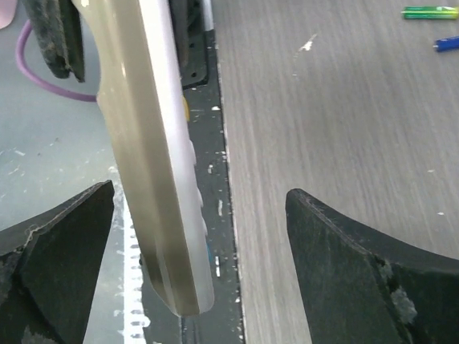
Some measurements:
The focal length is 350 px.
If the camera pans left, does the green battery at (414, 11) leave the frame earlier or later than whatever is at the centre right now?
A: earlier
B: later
A
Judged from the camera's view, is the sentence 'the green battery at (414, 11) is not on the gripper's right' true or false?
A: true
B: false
B
